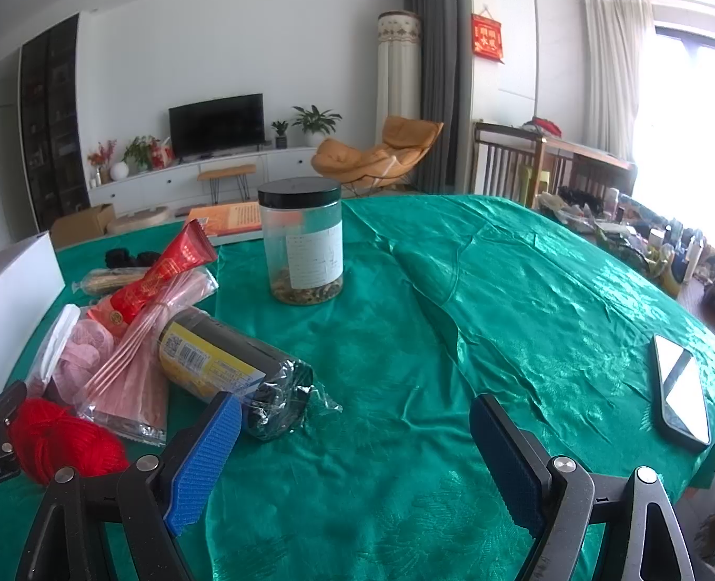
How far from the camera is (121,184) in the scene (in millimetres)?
2310

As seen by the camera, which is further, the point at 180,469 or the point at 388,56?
the point at 388,56

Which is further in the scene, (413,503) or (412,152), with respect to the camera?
(412,152)

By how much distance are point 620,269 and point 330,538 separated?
60.6 cm

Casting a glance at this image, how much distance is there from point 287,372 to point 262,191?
186mm

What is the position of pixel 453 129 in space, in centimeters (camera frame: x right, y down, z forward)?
(78.5, -132.6, 236.3)

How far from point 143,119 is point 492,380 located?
333.5 centimetres

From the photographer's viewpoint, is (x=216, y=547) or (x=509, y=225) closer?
(x=216, y=547)

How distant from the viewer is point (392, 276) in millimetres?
394

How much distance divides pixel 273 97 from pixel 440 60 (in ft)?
4.883

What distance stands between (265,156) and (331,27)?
1.427 metres

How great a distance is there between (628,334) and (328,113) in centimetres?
300.8

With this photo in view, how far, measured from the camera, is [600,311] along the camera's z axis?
330 mm

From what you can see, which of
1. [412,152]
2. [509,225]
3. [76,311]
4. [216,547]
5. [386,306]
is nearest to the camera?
[216,547]

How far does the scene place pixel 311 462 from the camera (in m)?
0.183

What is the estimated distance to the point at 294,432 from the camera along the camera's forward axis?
0.667 feet

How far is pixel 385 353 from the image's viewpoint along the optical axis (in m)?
0.276

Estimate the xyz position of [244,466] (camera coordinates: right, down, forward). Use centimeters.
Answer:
(-7.2, 11.2, 17.7)

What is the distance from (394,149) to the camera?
7.643 ft

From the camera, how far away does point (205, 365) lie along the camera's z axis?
0.186m

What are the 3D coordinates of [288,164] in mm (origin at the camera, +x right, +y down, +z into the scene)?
(-612, -1122, 2706)

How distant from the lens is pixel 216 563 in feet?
0.383

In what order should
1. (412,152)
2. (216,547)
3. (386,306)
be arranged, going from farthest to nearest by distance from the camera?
1. (412,152)
2. (386,306)
3. (216,547)
